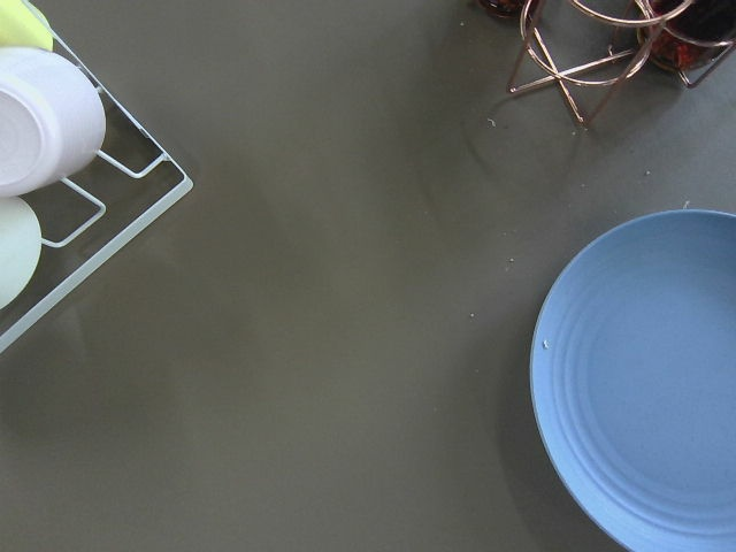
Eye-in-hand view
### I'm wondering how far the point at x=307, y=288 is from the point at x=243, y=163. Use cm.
About 11 cm.

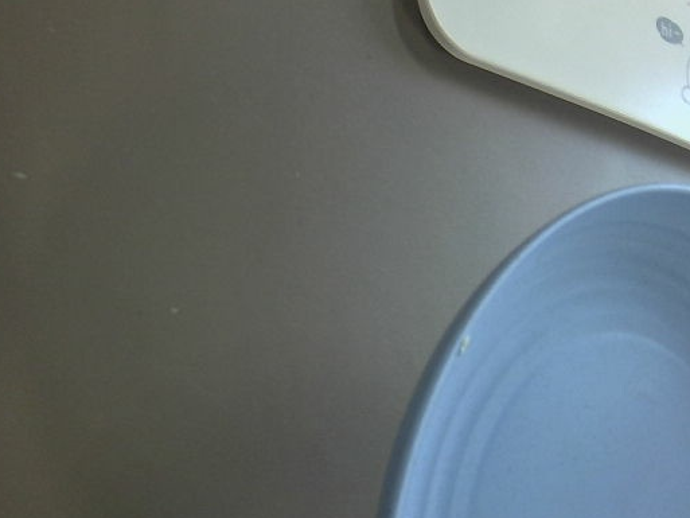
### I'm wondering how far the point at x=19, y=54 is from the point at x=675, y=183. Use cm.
About 37 cm.

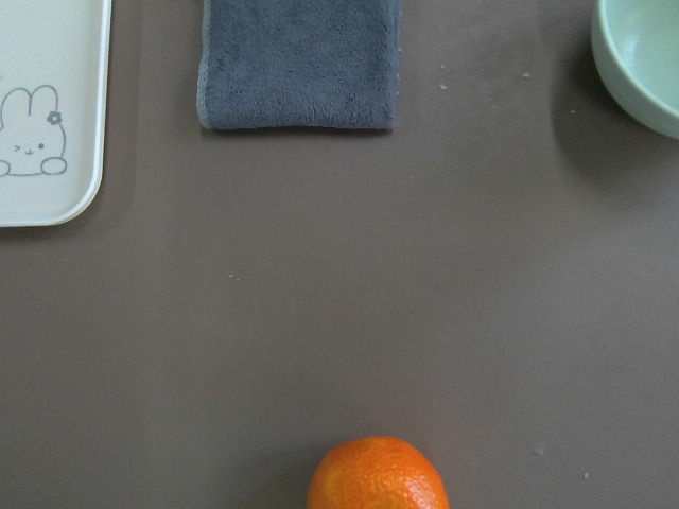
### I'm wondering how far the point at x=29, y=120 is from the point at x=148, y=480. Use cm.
About 25 cm.

